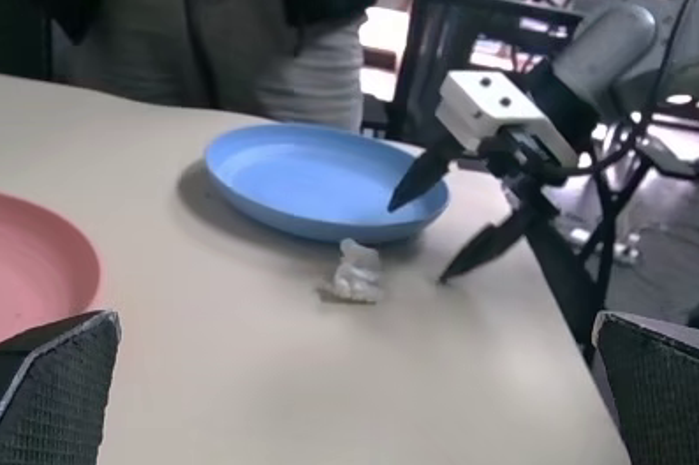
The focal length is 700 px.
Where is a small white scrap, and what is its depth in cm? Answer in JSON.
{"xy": [354, 284], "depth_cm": 42.8}
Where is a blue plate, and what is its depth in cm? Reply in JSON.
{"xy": [312, 182], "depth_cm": 56.2}
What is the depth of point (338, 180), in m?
0.577
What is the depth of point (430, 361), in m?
0.386
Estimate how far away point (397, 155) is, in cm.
61.6
